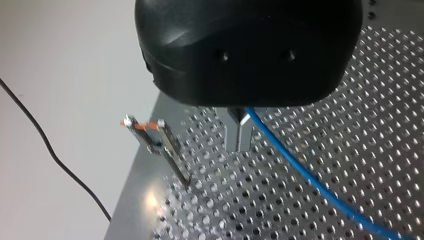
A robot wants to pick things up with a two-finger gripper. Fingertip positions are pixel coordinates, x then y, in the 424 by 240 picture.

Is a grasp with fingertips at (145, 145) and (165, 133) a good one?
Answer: No

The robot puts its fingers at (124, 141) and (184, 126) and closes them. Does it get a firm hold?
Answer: Yes

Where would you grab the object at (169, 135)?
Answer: [[130, 152], [177, 123]]

